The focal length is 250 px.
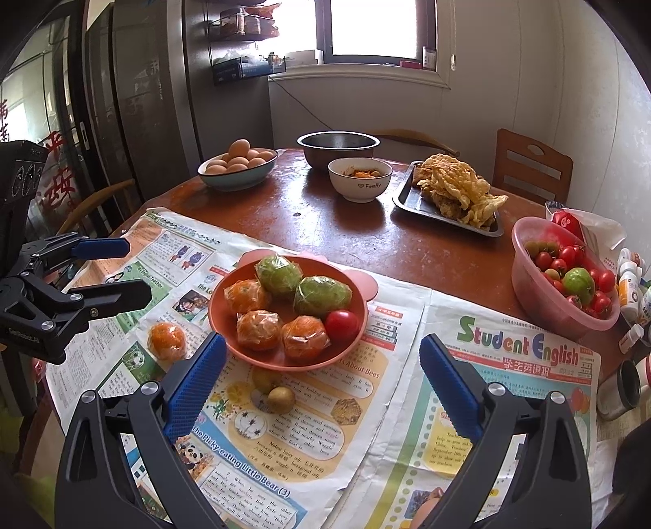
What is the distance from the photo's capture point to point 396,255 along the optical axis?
0.325 meters

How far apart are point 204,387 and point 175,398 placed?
2.1cm

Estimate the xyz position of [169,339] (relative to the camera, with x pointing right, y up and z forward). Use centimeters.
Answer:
(-14.3, -6.6, 19.5)

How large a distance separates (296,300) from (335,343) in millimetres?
53

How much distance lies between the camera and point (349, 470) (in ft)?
0.468

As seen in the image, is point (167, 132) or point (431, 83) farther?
point (431, 83)

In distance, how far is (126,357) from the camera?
0.673 feet

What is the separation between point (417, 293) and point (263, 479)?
24.5 centimetres

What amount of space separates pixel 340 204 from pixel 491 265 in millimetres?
271

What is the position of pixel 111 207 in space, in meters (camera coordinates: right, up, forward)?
(-1.458, 0.422, 1.228)

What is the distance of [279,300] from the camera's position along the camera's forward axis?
0.839 feet

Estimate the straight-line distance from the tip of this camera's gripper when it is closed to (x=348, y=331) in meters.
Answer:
0.079

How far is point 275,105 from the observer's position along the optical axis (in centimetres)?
111.6

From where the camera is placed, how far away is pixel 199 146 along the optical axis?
79.7cm

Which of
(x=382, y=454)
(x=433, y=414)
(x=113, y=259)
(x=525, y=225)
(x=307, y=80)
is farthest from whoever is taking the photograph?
(x=307, y=80)

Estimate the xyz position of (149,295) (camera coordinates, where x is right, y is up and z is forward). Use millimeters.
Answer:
(-104, -16, 124)

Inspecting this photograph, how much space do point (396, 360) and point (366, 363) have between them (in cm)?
2.8

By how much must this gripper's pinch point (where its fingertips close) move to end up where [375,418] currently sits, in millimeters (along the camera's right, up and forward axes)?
(42, -86, 45)

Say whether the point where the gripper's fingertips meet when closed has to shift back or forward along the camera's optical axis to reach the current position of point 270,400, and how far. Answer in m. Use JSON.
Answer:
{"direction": "forward", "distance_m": 0.044}

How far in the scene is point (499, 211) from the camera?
0.425 m

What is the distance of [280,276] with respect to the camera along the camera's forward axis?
0.811 ft

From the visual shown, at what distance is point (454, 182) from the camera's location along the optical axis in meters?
0.368

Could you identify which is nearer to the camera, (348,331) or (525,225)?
(348,331)

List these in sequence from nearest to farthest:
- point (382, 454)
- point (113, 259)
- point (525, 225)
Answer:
point (382, 454), point (525, 225), point (113, 259)

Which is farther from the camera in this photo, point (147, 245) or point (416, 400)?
point (147, 245)

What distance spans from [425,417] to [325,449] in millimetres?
87

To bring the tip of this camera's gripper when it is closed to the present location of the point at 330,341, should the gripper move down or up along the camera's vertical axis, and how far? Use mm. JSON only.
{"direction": "down", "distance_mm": 25}
